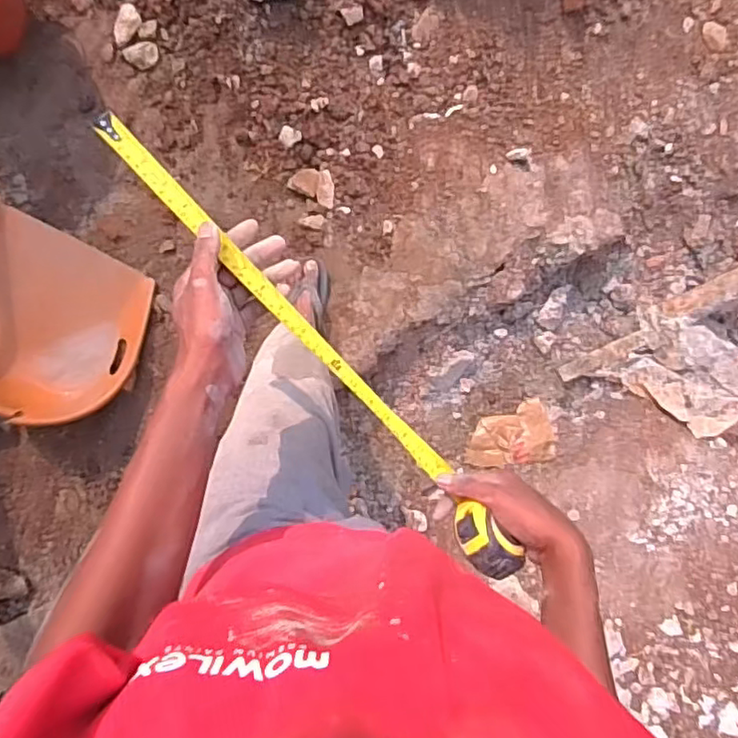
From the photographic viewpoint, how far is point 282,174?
54.51 inches

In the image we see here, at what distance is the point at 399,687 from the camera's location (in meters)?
0.281

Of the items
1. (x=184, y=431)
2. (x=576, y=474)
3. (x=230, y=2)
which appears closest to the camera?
(x=184, y=431)

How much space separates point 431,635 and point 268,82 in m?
1.297

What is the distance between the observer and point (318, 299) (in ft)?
4.483

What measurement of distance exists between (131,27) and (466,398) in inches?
43.69

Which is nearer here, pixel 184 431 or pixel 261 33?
pixel 184 431

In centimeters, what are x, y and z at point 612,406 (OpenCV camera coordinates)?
(60.2, 9.2, 156.6)

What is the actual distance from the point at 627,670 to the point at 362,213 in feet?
3.872

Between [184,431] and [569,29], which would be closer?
[184,431]

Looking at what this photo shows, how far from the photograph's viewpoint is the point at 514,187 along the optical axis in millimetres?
1430

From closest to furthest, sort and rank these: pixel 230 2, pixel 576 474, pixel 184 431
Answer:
pixel 184 431 < pixel 230 2 < pixel 576 474

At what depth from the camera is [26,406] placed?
4.279 ft

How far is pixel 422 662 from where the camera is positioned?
1.010ft

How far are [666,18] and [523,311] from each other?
0.734m

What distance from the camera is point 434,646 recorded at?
1.074 feet

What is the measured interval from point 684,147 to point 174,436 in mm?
1465

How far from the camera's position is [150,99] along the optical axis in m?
1.370

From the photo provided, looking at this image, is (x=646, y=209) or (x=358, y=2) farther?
(x=646, y=209)

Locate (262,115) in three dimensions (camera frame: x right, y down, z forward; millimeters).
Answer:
(-231, -547, 1369)

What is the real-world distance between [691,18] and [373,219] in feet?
2.891

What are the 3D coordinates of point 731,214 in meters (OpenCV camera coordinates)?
(0.906, -0.385, 1.585)

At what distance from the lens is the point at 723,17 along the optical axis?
146.3 cm
